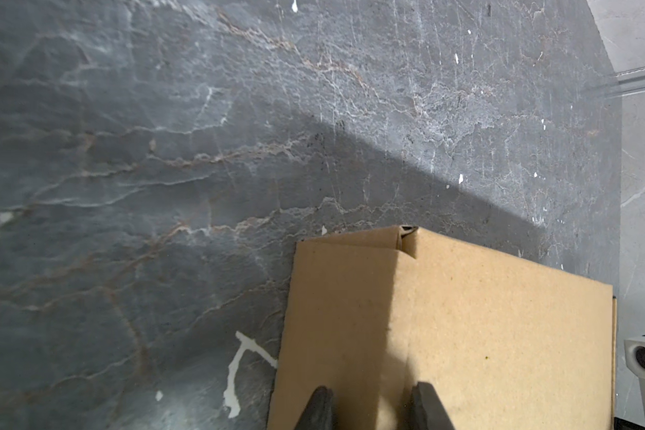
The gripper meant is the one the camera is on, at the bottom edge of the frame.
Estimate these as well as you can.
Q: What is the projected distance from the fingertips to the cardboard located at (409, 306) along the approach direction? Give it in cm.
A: 1.2
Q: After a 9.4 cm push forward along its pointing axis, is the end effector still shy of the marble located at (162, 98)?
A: No.
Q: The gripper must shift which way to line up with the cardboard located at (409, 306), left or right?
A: right
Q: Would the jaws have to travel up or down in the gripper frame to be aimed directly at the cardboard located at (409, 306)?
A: up
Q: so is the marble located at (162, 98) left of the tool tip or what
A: Yes.
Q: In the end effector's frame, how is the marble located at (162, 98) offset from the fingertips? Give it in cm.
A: left 5.7, up 7.1, forward 3.9
